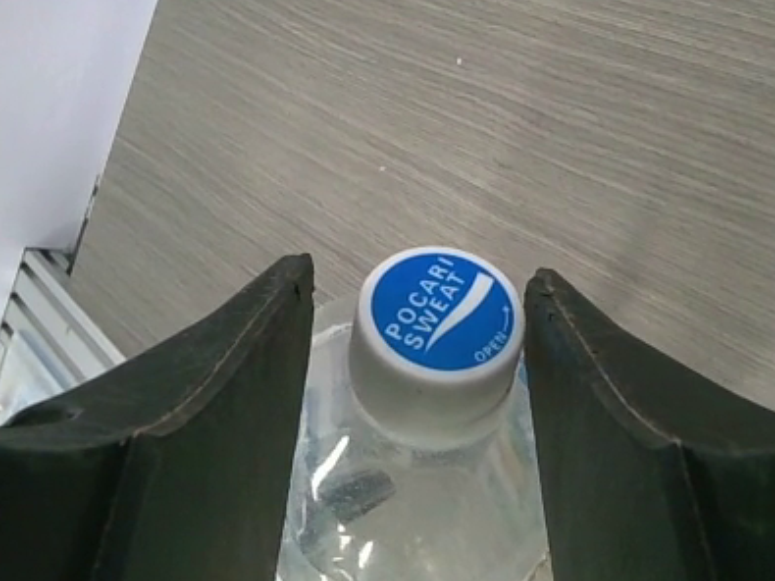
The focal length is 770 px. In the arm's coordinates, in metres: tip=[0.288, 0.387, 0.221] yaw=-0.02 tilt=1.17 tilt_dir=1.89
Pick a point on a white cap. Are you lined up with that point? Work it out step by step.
White cap: at (436, 315)
Going straight down, the gripper lands at: (414, 282)
Error right in the picture ≈ 0.013 m
Error up in the picture ≈ -0.007 m
Picture right, in the arm's axes = (cos(yaw), sin(yaw)) = (cos(-0.02), sin(-0.02)) = (1.000, -0.020)
Picture up, in the arm's axes = (-sin(yaw), cos(yaw)) = (0.020, 1.000)
Move = error right * picture right + error up * picture up = 0.013 * (1.000, -0.020) + (-0.007) * (0.020, 1.000) = (0.013, -0.007) m
New position = tip + move = (0.288, 0.387) + (0.013, -0.007) = (0.301, 0.380) m
Distance to move = sqrt(0.013^2 + (-0.007)^2) = 0.015 m
Lined up (within 0.02 m)? 0.015 < 0.02, so yes
